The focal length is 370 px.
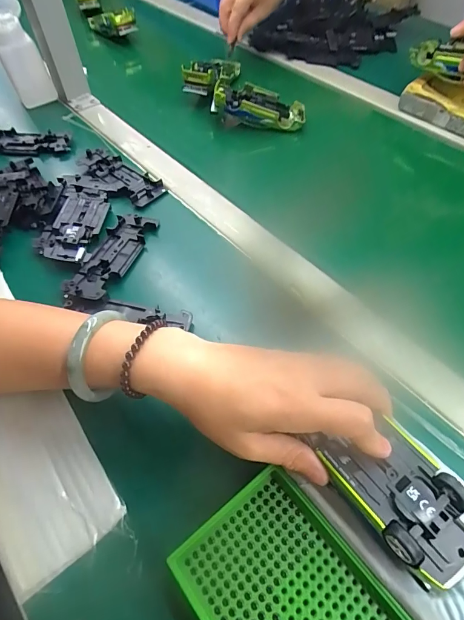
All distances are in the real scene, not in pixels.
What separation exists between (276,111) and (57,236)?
13.10 inches

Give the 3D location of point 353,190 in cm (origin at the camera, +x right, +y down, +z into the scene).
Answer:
(22.1, -21.6, 67.7)

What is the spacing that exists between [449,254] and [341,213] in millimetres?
214

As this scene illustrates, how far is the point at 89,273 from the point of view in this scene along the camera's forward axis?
37.0 centimetres

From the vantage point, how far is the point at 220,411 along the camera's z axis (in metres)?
0.222

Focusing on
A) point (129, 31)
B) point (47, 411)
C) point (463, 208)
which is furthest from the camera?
point (129, 31)

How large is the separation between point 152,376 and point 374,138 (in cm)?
57.2

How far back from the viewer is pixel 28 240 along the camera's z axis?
15.65 inches

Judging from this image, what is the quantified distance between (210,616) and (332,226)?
654mm

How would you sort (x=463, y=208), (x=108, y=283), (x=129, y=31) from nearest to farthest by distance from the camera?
1. (x=108, y=283)
2. (x=463, y=208)
3. (x=129, y=31)

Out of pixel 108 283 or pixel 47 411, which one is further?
pixel 108 283

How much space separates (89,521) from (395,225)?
0.692 metres

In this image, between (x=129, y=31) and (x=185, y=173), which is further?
(x=129, y=31)

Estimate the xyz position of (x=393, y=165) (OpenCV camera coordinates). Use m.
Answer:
(0.273, -0.243, 0.630)

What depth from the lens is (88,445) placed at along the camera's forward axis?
0.932 feet

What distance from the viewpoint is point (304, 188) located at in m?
0.670

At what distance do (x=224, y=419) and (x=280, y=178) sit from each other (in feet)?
1.710

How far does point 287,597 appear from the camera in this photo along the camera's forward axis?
22.2 cm

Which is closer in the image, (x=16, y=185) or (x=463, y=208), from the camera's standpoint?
(x=16, y=185)

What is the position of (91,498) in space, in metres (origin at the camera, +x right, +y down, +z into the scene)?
(-0.099, 0.134, 0.264)

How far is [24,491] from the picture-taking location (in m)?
0.264

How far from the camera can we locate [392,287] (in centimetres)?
79.4

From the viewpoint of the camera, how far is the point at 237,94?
524mm
